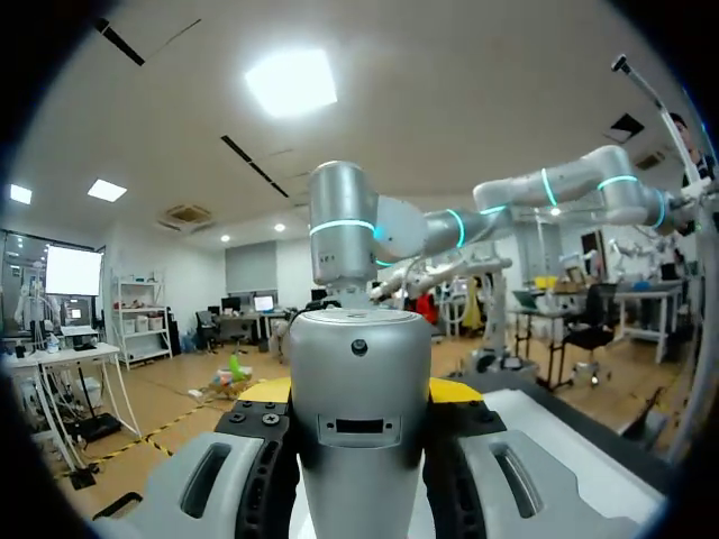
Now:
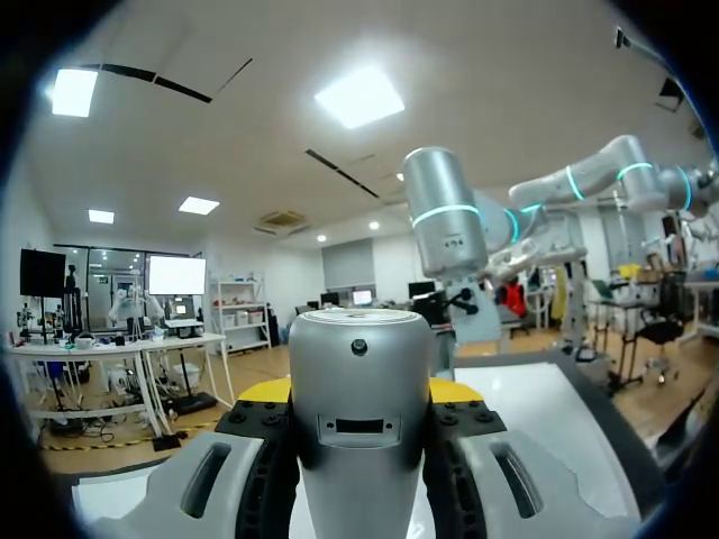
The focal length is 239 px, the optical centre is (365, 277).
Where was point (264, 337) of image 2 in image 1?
[165, 345]
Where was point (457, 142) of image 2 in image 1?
[382, 145]
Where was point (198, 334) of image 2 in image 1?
[92, 344]
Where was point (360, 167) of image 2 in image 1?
[275, 162]
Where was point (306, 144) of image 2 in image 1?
[224, 129]
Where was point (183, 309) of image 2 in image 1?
[78, 313]
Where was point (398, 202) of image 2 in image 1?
[307, 204]
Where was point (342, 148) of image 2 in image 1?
[260, 138]
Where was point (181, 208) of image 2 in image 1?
[90, 192]
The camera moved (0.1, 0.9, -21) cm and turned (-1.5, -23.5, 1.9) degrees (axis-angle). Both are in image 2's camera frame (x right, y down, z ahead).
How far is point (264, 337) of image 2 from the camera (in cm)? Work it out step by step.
In image 1: (165, 345)
Lens distortion: too large to triangulate
Depth by eye ≈ 481.9 cm
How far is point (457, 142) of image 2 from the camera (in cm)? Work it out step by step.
In image 1: (382, 145)
Lens distortion: too large to triangulate
Depth by eye ≈ 229.0 cm
